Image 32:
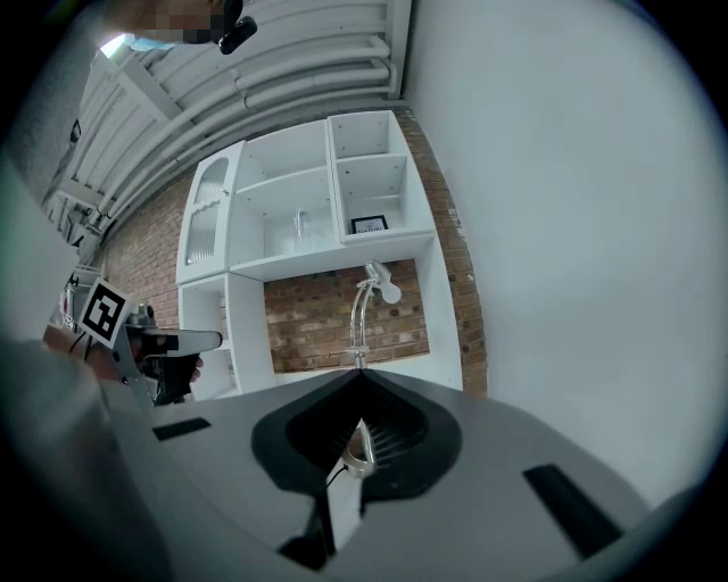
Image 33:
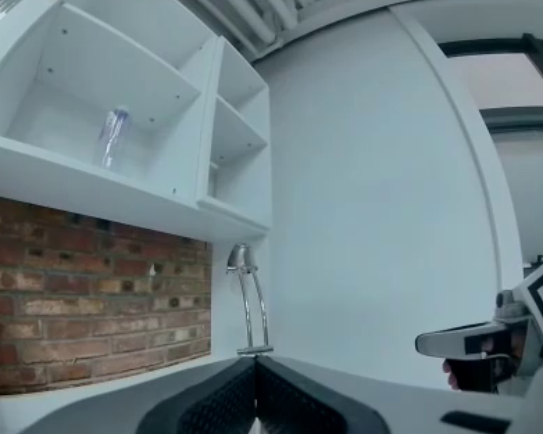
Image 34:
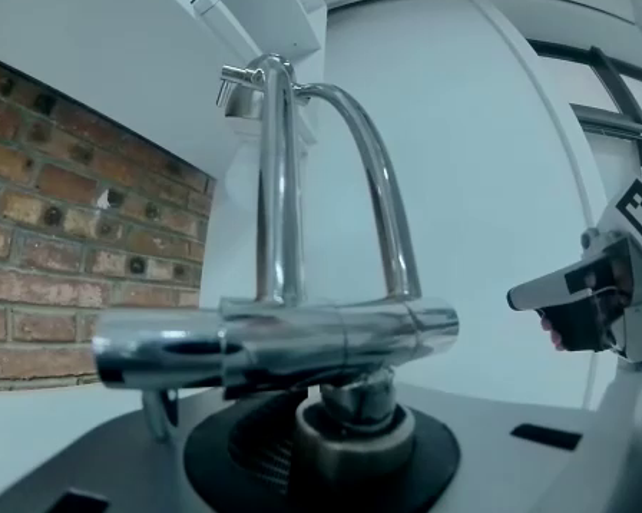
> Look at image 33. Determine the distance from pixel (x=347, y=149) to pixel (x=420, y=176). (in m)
0.332 metres.
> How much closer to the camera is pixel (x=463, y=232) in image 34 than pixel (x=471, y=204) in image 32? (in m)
0.159 metres.
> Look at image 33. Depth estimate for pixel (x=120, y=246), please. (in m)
0.511 metres.
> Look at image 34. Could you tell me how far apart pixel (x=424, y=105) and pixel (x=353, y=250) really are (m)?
0.580 metres.
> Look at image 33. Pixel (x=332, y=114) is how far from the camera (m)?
1.025 metres.
